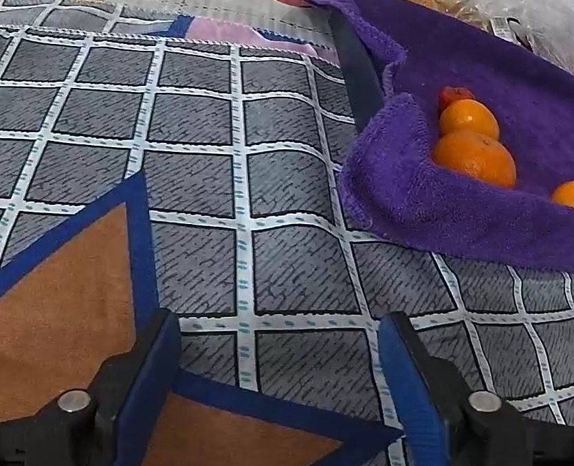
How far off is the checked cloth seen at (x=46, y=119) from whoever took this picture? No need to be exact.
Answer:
16 cm
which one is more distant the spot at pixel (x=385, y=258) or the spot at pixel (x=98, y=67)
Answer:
The spot at pixel (x=98, y=67)
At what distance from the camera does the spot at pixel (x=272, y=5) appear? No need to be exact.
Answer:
29 cm
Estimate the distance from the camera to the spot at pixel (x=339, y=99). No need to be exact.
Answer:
22 cm
